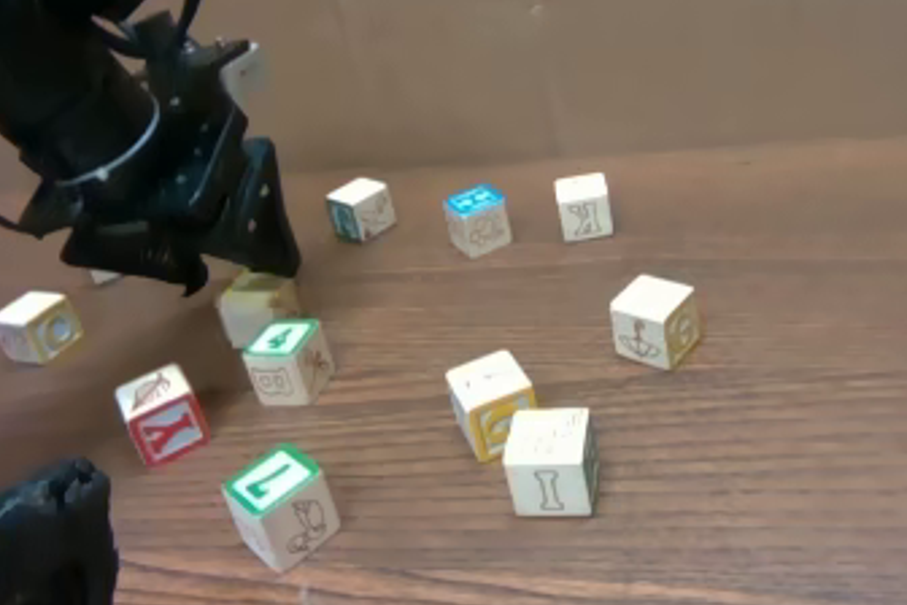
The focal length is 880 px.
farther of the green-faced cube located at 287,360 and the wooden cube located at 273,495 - The green-faced cube
